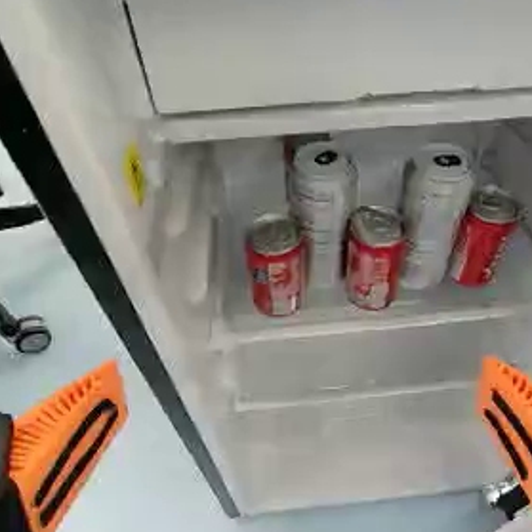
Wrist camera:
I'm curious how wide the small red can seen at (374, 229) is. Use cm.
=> 5.1 centimetres
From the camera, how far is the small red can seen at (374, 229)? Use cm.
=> 43.1 centimetres
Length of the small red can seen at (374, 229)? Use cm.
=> 10.5 centimetres
